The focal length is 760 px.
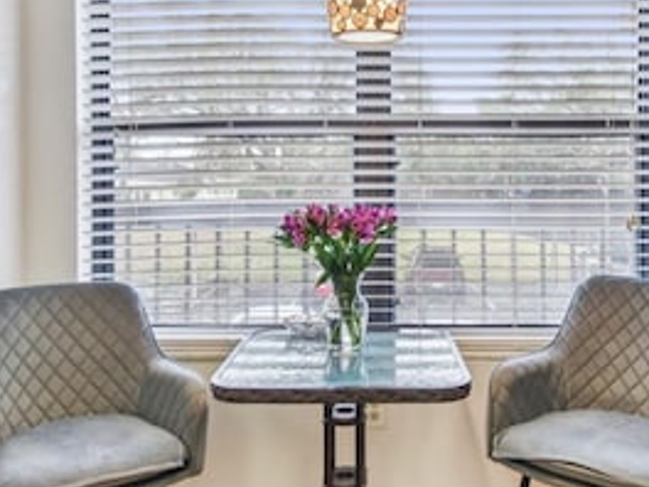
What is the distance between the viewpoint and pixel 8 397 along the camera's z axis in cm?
228

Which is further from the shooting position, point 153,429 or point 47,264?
point 47,264

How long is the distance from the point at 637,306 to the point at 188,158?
1546 mm

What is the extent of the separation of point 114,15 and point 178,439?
4.69 feet

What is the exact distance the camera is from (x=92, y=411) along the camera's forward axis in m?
2.37

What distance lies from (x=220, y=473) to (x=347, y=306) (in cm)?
83

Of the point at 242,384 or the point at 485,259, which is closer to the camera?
the point at 242,384

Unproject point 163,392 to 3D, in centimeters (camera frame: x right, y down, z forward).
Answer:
(-45, 42, 226)

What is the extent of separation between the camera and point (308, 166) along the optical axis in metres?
2.59

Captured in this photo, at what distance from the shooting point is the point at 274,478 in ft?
8.56

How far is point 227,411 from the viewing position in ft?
8.56

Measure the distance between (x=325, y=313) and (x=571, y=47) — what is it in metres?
1.23

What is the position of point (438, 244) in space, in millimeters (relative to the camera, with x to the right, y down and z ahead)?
(398, 0, 2605)

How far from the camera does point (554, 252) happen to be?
2577mm

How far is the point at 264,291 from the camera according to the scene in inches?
104

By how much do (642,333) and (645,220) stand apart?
1.51 feet

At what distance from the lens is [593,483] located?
194cm

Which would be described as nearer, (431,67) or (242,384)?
(242,384)

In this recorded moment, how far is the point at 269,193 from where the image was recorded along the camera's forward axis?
2.61m

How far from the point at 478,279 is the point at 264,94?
965 millimetres

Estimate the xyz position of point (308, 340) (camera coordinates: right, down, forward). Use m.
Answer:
(-0.04, 0.29, 2.34)
